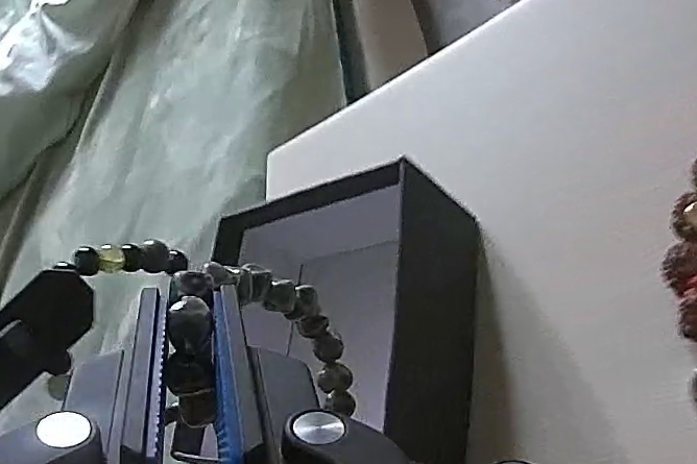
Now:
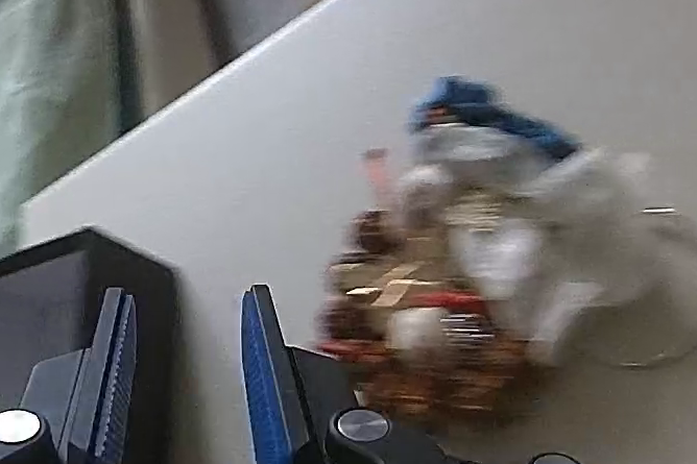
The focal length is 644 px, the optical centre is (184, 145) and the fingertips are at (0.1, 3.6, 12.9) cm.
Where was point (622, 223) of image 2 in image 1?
out of view
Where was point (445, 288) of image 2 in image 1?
out of view
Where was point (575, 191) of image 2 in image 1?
out of view
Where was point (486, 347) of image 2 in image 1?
out of view
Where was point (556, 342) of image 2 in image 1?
out of view
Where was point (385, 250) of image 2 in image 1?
out of view
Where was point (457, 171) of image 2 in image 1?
out of view
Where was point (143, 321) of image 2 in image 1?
[445, 269]
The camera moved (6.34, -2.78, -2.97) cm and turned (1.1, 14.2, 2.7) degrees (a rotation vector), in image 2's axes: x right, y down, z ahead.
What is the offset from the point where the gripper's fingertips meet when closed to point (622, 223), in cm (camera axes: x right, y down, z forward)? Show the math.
Same point in image 1: out of view, so can't triangulate
Depth by eye ≈ 15.3 cm
Right of the camera ≈ 12.6 cm
Down from the camera ≈ 2.3 cm
Offset = (right, down, depth) - fingertips = (12.6, 2.3, 15.3) - (0.1, 3.6, 12.9) = (12.5, -1.3, 2.4) cm
Between the fingers? no
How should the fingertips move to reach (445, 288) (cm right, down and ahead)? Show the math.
Same point in image 1: out of view, so can't triangulate
Depth by eye ≈ 19.7 cm
Right of the camera ≈ 8.6 cm
Down from the camera ≈ 4.7 cm
Offset = (right, down, depth) - fingertips = (8.6, 4.7, 19.7) - (0.1, 3.6, 12.9) = (8.5, 1.1, 6.8) cm
Between the fingers? no
